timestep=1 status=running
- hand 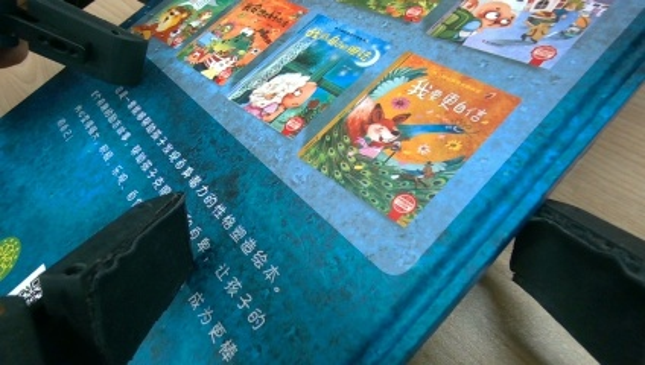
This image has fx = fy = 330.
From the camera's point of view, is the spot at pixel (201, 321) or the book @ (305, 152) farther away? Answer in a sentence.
Of the book @ (305, 152) and the spot at pixel (201, 321), the one with the larger depth is the book @ (305, 152).
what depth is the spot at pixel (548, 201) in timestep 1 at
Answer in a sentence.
The spot at pixel (548, 201) in timestep 1 is at a depth of 7.7 cm.
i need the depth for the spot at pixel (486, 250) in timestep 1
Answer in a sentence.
The distance between the lens and the spot at pixel (486, 250) in timestep 1 is 7.6 cm.
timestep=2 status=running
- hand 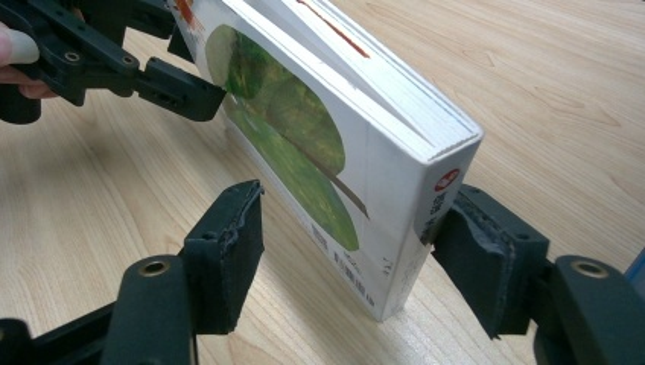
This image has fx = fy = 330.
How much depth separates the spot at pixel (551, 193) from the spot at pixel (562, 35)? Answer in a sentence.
In this image, the spot at pixel (562, 35) is behind the spot at pixel (551, 193) by roughly 9.5 cm.
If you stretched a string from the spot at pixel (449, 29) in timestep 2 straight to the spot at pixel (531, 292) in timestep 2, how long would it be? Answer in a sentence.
Between the spot at pixel (449, 29) in timestep 2 and the spot at pixel (531, 292) in timestep 2, the distance is 30.7 cm.
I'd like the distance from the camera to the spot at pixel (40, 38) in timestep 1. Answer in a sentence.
The distance from the camera to the spot at pixel (40, 38) in timestep 1 is 13.3 cm.
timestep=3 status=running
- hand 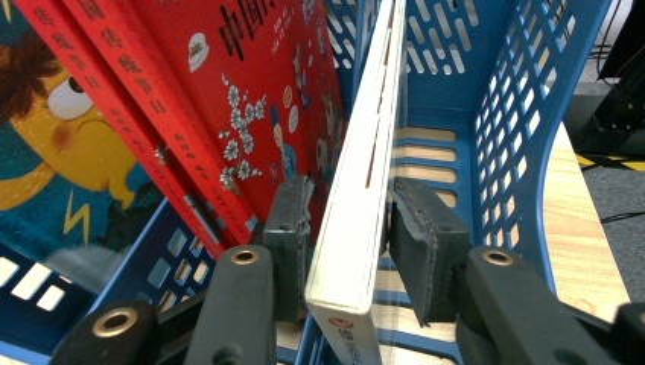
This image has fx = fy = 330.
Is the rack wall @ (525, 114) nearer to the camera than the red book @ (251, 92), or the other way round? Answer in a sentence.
When the red book @ (251, 92) and the rack wall @ (525, 114) are compared by distance to the camera, the closer is the red book.
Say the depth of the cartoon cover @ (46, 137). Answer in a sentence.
The z-distance from the camera to the cartoon cover @ (46, 137) is 14.7 cm.
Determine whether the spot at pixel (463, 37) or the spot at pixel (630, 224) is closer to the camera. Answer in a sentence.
Between the spot at pixel (463, 37) and the spot at pixel (630, 224), the one more in the foreground is the spot at pixel (463, 37).
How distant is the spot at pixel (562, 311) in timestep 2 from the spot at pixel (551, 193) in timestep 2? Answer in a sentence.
As the crow flies, the spot at pixel (551, 193) in timestep 2 to the spot at pixel (562, 311) in timestep 2 is 17.4 cm.
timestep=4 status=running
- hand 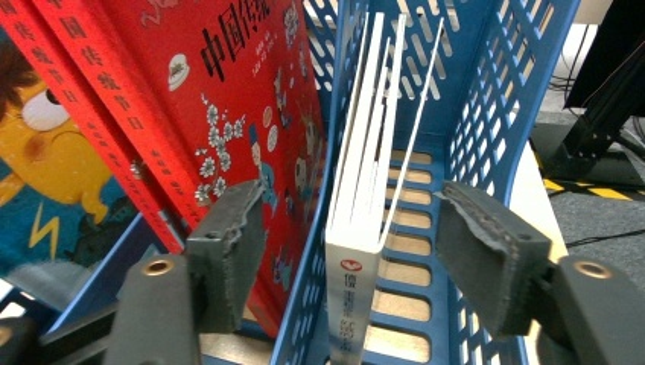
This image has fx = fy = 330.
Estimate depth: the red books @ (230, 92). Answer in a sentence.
Along the camera's viewing axis, the red books @ (230, 92) is 12.2 cm out.
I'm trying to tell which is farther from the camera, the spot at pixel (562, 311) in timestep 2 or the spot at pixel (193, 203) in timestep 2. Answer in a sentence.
As for the spot at pixel (562, 311) in timestep 2 and the spot at pixel (193, 203) in timestep 2, the farther away is the spot at pixel (193, 203) in timestep 2.
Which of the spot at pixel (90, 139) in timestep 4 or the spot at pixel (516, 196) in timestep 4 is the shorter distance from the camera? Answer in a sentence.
Looking at the spot at pixel (90, 139) in timestep 4 and the spot at pixel (516, 196) in timestep 4, the camera sits closer to the spot at pixel (90, 139) in timestep 4.
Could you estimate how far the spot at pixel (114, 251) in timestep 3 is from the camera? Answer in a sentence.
The z-distance from the camera to the spot at pixel (114, 251) in timestep 3 is 18.1 cm.
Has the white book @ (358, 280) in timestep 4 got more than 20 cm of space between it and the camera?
no
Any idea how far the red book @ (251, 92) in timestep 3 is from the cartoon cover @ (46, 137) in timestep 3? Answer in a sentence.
distance from the red book @ (251, 92) in timestep 3 to the cartoon cover @ (46, 137) in timestep 3 is roughly 10.3 cm
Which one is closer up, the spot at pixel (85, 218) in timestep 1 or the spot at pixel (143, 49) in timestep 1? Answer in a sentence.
Weighing the spot at pixel (85, 218) in timestep 1 against the spot at pixel (143, 49) in timestep 1 for camera distance, the nearer is the spot at pixel (85, 218) in timestep 1.
